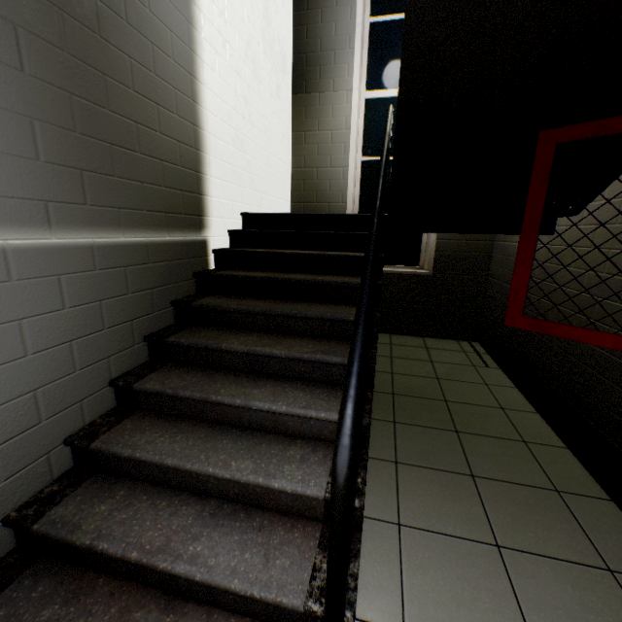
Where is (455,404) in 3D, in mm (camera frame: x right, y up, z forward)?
(1385, -900, 2984)

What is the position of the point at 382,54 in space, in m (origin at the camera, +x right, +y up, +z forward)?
(1.00, 3.57, 4.34)

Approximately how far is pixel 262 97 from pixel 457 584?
4467 mm

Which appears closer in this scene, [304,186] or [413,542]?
[413,542]

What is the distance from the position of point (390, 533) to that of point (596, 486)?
1.49m

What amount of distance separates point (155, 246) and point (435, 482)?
2.43 m

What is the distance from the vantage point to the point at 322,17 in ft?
13.9

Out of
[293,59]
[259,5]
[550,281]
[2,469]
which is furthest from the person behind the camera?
[293,59]

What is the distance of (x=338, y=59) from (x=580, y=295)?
4.23m

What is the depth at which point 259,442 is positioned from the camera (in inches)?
62.3

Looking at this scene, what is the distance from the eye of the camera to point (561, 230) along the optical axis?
2.74m

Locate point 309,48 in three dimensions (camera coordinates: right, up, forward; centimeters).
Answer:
(-2, 369, 436)

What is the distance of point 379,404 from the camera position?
2.95 meters

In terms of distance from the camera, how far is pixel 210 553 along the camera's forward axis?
1208 millimetres

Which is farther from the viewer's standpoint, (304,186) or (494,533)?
(304,186)

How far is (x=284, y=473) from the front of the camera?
138cm

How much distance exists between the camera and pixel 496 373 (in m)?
3.69

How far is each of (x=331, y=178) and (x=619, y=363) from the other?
3948 millimetres

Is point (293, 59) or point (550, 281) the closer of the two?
point (550, 281)

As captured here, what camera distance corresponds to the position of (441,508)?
185 centimetres

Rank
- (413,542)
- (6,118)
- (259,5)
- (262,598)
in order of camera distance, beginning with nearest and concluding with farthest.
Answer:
(262,598) < (6,118) < (413,542) < (259,5)

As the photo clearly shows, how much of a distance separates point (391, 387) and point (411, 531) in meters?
1.67

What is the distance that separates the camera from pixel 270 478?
135cm
